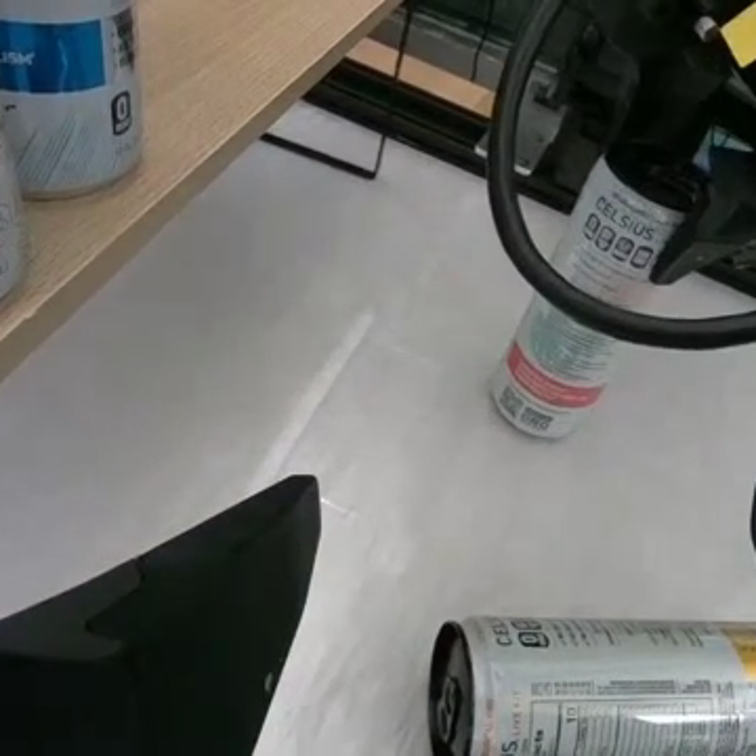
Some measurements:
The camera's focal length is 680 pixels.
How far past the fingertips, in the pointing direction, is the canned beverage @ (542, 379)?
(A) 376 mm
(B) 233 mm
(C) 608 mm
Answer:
(B) 233 mm
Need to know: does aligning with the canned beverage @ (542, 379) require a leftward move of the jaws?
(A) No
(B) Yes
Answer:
(A) No
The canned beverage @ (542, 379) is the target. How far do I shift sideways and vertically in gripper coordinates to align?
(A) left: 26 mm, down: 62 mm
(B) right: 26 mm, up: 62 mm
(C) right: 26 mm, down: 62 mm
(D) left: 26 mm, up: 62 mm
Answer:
(C) right: 26 mm, down: 62 mm
